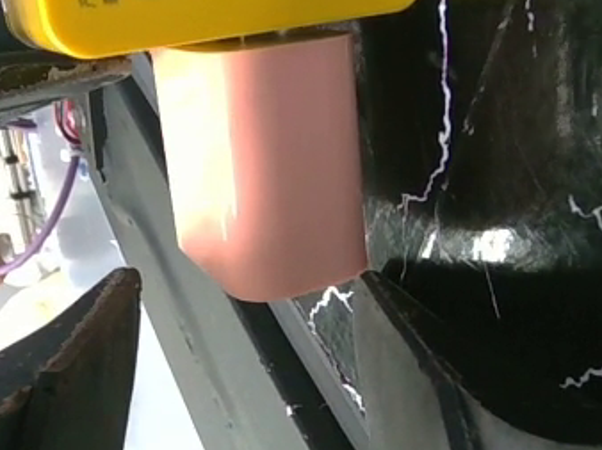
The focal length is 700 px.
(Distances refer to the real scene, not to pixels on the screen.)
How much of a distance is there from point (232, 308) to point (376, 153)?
124mm

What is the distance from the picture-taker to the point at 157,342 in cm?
39.0

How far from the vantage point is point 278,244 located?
0.378 feet

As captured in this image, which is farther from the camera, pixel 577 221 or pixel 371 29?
pixel 371 29

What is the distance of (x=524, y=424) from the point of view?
71 mm

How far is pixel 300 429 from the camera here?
21.6 cm

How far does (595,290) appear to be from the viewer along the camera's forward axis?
0.318ft

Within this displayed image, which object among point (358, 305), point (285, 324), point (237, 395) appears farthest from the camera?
point (237, 395)

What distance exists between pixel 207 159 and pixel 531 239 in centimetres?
5.2

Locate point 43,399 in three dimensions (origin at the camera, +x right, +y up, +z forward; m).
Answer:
(-0.032, -0.021, 0.085)

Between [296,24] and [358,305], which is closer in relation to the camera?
[296,24]

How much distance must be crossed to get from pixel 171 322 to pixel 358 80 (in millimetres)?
220

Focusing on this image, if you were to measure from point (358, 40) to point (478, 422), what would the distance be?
0.081m

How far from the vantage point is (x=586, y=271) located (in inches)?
3.83

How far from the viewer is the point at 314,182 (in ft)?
0.375

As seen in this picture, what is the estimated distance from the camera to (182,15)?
9.4 cm

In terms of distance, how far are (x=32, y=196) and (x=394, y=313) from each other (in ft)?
4.454

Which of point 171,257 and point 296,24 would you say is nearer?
point 296,24

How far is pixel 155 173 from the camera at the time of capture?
302 millimetres

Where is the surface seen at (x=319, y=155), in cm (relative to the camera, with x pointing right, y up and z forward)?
(0.3, 1.1, 11.3)

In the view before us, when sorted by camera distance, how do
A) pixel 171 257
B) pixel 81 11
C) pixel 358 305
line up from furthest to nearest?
pixel 171 257, pixel 358 305, pixel 81 11

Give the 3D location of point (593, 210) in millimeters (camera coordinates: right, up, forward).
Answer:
(38, 2, 94)

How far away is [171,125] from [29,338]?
0.145 ft
